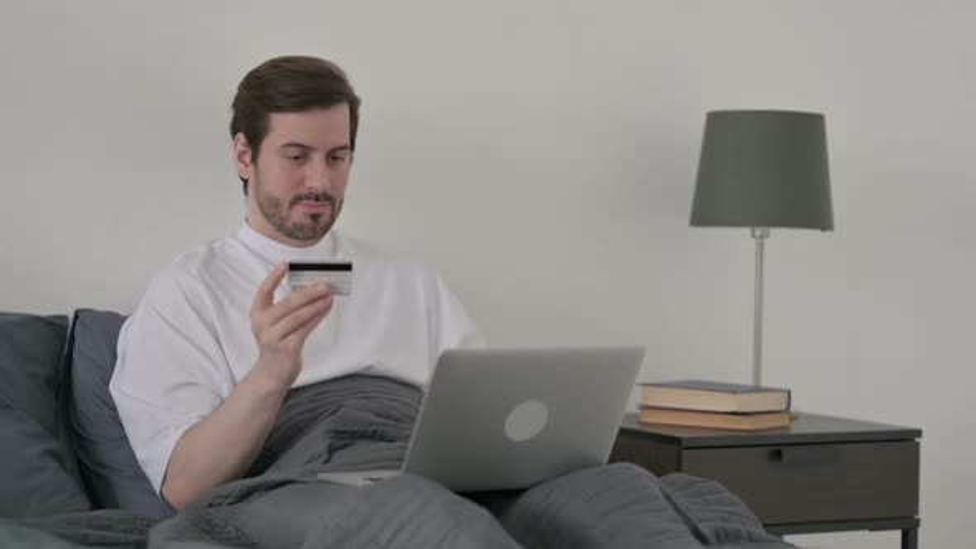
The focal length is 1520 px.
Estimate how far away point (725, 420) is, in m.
3.123
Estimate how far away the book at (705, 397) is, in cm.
312.9
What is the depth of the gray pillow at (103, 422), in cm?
263.9
